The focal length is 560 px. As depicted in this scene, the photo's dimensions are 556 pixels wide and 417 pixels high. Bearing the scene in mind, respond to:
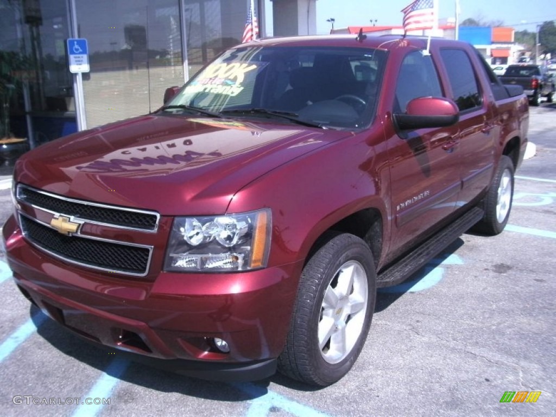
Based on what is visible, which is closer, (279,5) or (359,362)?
(359,362)

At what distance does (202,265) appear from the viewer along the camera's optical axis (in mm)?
2412

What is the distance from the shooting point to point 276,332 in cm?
253

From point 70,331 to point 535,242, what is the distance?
4531 mm

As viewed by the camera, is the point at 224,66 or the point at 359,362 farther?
the point at 224,66

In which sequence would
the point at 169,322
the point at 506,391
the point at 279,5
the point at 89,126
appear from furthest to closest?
1. the point at 279,5
2. the point at 89,126
3. the point at 506,391
4. the point at 169,322

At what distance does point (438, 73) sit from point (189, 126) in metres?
2.03

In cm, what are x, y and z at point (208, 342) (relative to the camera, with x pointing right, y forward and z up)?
(-31, 251, -61)

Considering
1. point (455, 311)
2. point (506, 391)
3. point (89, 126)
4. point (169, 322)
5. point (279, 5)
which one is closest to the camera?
point (169, 322)

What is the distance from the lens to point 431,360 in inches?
130

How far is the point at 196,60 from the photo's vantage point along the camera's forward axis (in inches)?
478

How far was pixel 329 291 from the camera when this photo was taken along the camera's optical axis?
113 inches

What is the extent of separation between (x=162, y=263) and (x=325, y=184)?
0.89 meters

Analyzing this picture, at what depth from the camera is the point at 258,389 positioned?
3.00 metres

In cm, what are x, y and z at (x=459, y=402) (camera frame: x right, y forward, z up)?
(95, 290, -101)

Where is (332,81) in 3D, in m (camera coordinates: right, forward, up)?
(0.36, 3.72, 0.85)

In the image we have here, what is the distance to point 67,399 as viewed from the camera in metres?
2.89

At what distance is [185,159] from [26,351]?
5.39ft

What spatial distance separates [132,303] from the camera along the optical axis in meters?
2.44

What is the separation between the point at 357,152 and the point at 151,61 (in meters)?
9.04

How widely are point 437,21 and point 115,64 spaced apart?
746 cm

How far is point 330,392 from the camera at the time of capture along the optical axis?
299 cm

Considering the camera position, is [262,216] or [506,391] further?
[506,391]
